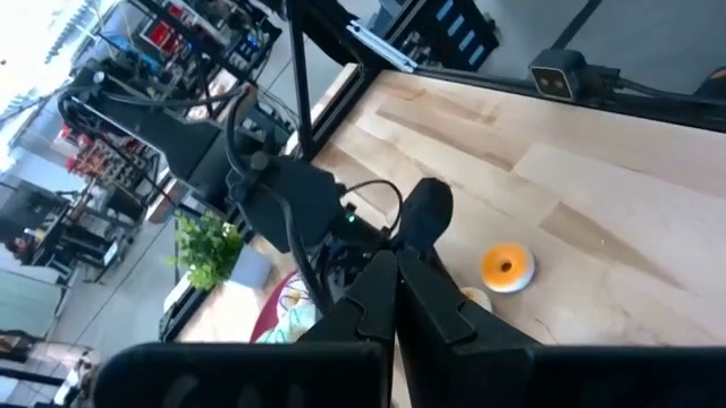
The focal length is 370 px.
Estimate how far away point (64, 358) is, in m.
3.788
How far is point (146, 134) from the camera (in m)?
0.343
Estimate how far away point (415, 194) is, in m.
0.321
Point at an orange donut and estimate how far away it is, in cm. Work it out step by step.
Position in the image: (507, 262)
Endpoints: (482, 267), (533, 267)
Size in the image = 533 - 482 = 51 px
Actual size: about 4.6 cm
Depth = focal length * actual size / size in the image = 370 * 4.6 / 51 = 33.4 cm
